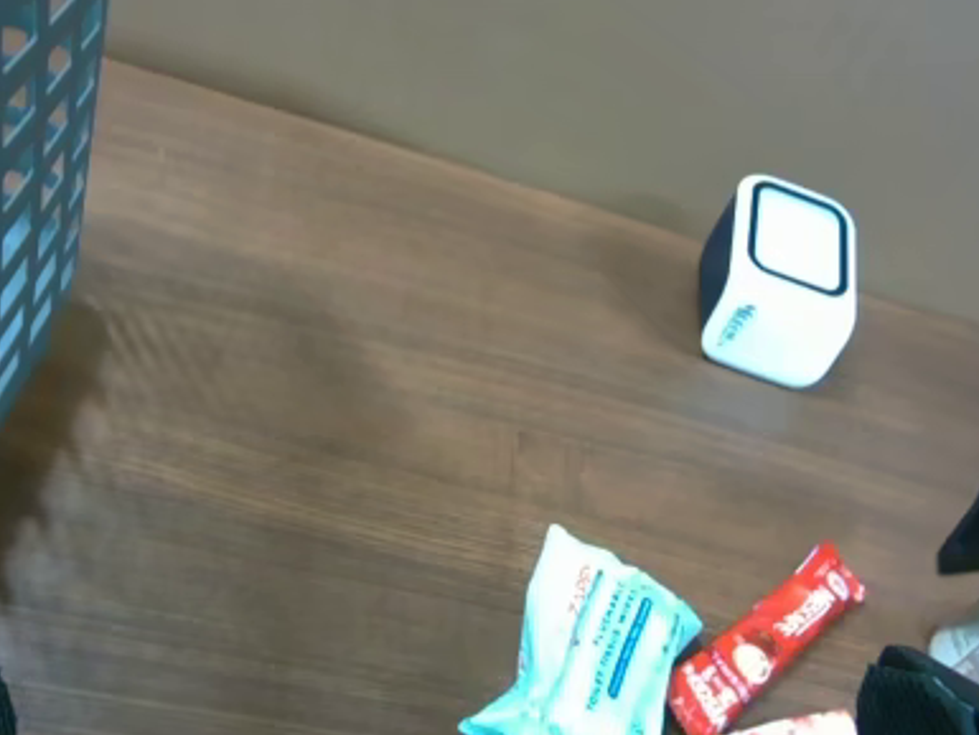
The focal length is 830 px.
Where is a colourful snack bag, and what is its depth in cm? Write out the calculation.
Position in the image: (723, 677)
Edge pixels: (739, 621), (784, 668)
Size in pixels = sqrt((784 - 739)^2 + (668 - 621)^2) = 65 px
Actual size ≈ 2.8 cm
Distance from the camera = focal length * actual size / size in pixels = 830 * 2.8 / 65 = 35.8 cm
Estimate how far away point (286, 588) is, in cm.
34.5
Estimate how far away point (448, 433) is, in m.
0.44
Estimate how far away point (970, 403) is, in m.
0.61
